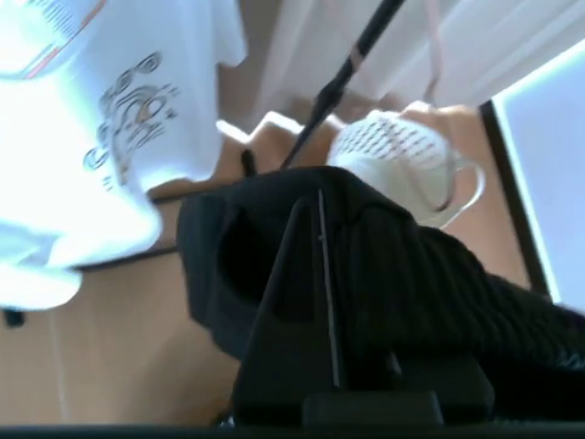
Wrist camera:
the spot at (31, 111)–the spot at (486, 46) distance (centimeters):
115.2
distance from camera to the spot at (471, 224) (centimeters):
156.1
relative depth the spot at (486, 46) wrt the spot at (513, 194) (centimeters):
-47.0
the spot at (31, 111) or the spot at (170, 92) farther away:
spot at (170, 92)
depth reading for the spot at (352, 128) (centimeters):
118.6
